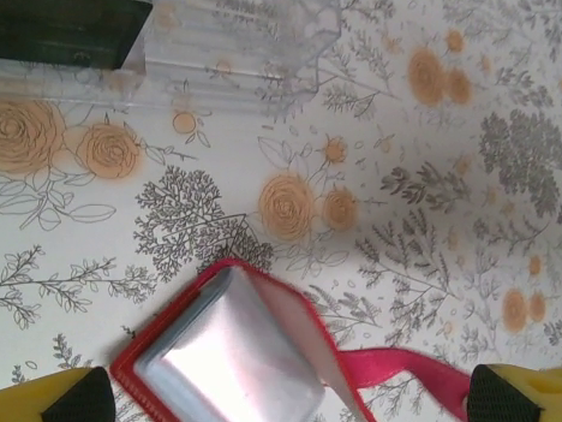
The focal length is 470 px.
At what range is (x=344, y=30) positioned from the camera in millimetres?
319

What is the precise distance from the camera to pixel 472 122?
0.398 metres

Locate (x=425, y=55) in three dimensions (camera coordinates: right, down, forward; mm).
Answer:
(114, -122, 369)

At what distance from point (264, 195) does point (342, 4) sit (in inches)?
5.90

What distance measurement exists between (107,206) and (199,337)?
0.076 metres

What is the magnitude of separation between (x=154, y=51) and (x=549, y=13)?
0.453 m

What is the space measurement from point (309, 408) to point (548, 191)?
0.349m

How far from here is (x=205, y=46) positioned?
25.7cm

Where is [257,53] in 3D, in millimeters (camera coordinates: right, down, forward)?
(-14, -93, 277)

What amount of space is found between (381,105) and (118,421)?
0.844 ft

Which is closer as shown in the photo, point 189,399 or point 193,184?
point 189,399

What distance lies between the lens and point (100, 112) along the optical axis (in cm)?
22.3

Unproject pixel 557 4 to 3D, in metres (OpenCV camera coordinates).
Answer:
(0.303, -0.226, 0.509)

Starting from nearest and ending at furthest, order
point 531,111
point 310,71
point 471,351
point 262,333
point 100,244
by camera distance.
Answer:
1. point 100,244
2. point 262,333
3. point 310,71
4. point 471,351
5. point 531,111

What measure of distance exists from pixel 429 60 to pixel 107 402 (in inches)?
13.93

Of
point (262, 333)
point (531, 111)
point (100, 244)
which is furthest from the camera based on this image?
point (531, 111)

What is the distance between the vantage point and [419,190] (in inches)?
13.84

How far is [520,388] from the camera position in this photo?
76 mm

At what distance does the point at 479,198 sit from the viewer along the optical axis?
0.395 meters

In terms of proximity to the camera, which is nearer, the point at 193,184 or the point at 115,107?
the point at 115,107

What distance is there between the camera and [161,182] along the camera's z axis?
0.238 m

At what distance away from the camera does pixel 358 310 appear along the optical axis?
307mm

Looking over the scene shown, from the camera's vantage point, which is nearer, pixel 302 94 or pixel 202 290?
pixel 202 290
